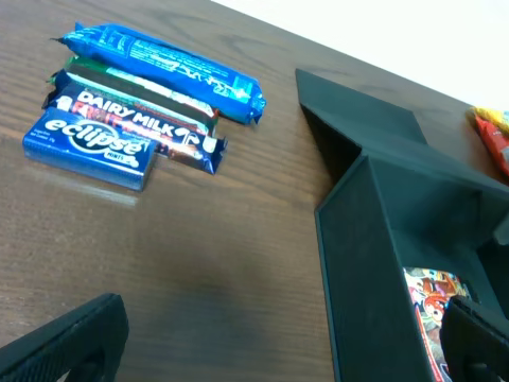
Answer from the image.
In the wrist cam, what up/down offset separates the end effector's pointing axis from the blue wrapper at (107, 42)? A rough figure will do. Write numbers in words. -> fifty-seven millimetres up
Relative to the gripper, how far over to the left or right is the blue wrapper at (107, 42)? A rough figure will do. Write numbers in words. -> one hundred forty-seven millimetres to the left
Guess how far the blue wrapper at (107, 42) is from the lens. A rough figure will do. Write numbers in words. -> two hundred ninety millimetres
